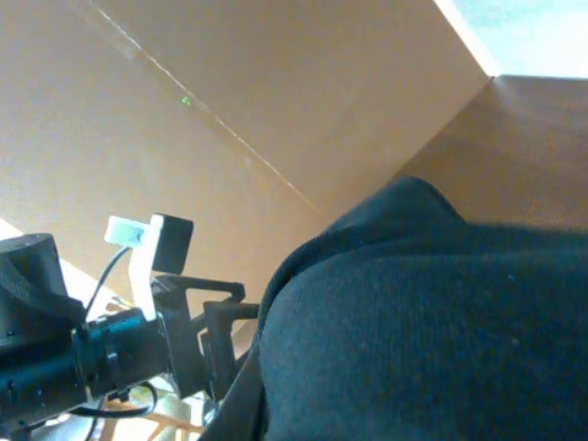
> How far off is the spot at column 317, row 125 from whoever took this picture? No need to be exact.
0.76 meters.
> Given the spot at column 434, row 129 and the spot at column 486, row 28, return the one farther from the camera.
The spot at column 434, row 129.
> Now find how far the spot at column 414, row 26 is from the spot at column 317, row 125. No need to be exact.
0.25 meters.
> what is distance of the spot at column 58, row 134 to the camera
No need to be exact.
0.69 meters.
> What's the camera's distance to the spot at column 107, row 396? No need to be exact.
0.28 meters.
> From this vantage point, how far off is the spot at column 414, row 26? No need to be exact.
0.73 meters.
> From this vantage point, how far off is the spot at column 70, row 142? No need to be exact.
0.69 meters.
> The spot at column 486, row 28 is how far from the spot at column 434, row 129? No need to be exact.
0.20 meters.
